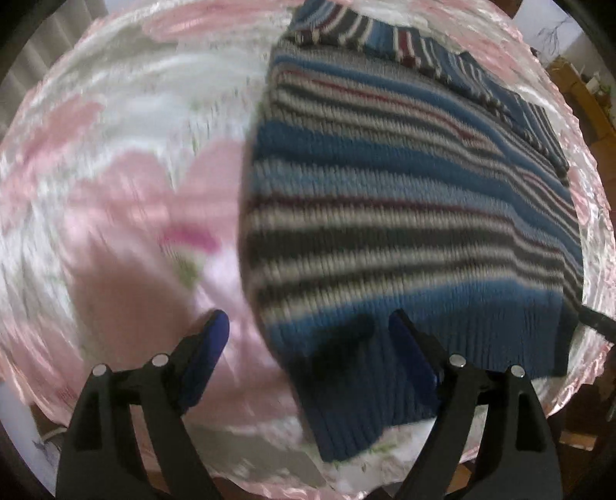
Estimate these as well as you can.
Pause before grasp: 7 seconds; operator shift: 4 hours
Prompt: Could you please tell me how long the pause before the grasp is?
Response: The pause before the grasp is 7 seconds.

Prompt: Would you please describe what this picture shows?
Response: A striped knitted garment in blue, dark and light tones lies on a shiny pink and white floral cloth, with black gripper parts visible near the edges.

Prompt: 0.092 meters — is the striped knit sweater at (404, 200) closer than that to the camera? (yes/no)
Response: No.

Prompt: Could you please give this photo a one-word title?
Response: Sweater

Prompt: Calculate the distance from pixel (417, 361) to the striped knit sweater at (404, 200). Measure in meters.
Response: About 0.100 meters.

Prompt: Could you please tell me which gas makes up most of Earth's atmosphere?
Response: Nitrogen

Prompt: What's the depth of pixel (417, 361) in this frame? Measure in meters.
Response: About 0.079 meters.

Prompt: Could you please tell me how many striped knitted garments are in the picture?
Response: There is one striped knitted garment.

